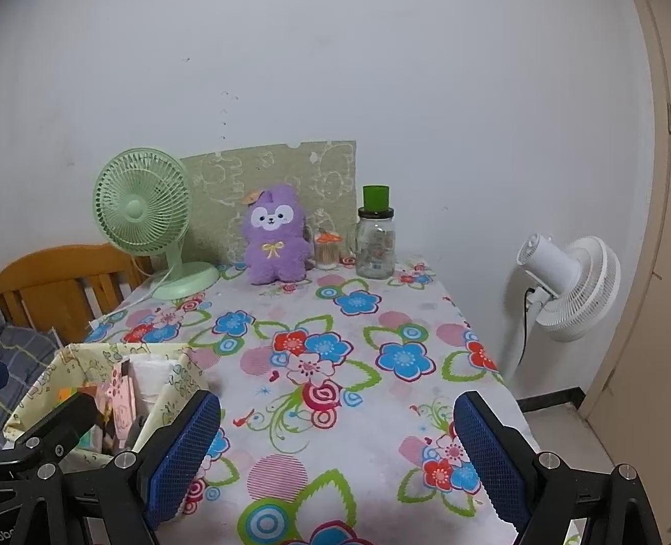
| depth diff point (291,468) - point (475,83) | -359 millimetres |
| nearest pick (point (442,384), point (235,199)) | Point (442,384) |
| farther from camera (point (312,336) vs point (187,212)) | Point (187,212) |
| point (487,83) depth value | 612 millimetres |
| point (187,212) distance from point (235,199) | 194 millimetres |
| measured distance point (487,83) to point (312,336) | 724 millimetres |
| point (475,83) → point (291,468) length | 844 millimetres |
